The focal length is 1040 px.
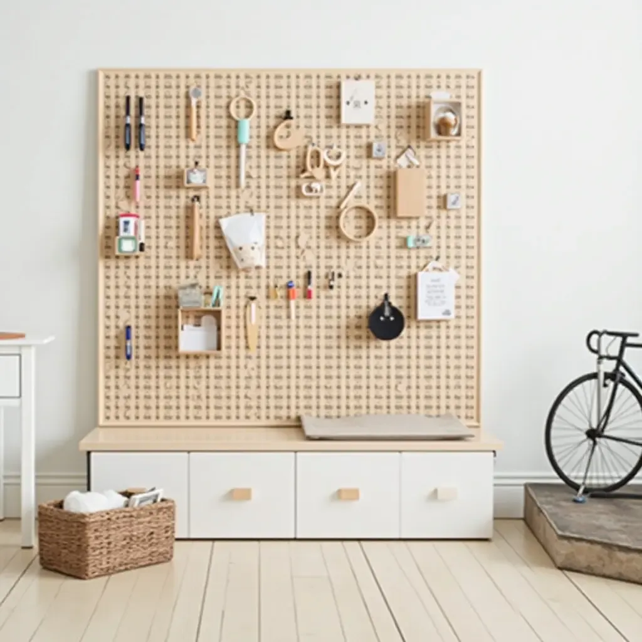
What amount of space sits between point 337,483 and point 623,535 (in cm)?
107

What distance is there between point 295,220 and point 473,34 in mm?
1090

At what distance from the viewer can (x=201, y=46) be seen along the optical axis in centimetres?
435

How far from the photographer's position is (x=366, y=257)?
438 centimetres

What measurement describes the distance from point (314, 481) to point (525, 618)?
3.61ft

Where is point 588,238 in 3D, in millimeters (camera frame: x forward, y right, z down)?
(4465, 1150, -355)

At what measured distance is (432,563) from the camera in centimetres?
374

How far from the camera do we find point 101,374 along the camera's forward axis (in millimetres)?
4363

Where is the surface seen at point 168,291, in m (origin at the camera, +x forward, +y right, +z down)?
(4.36, -0.64, -0.12)

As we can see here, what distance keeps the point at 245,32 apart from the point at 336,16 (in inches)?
15.3

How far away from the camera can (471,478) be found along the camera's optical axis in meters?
4.04

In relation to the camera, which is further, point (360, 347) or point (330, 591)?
point (360, 347)

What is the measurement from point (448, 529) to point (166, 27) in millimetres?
2357

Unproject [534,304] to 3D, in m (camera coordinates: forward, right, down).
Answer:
(4.48, 0.92, -0.07)

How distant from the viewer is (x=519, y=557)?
151 inches

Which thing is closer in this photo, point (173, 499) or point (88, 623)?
point (88, 623)

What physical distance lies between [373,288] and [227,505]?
110 centimetres

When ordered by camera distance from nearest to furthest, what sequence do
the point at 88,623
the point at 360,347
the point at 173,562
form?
the point at 88,623 → the point at 173,562 → the point at 360,347

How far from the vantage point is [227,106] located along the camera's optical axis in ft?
14.2

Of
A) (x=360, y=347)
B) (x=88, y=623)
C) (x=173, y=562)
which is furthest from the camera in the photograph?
(x=360, y=347)

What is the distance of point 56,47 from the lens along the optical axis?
434 cm

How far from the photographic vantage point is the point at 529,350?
177 inches
